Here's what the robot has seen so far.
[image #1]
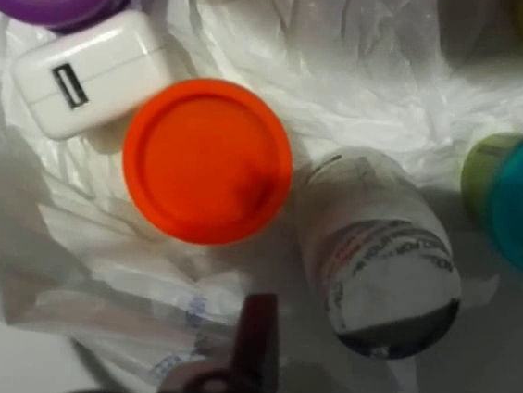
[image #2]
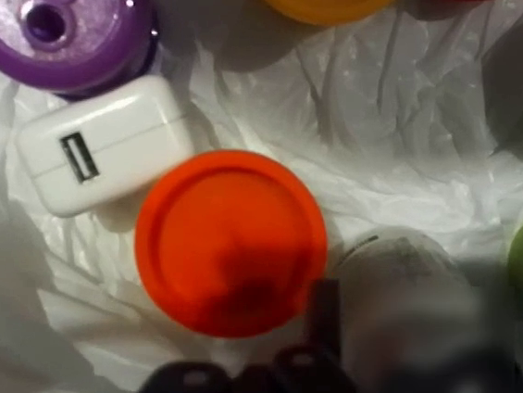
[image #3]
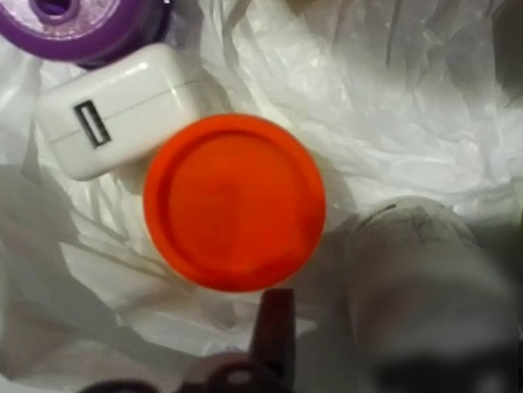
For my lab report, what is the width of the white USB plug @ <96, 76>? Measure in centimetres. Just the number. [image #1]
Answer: 2.7
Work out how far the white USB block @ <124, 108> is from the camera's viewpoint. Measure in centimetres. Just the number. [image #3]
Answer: 19.3
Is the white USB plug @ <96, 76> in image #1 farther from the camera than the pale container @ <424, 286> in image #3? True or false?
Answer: True.
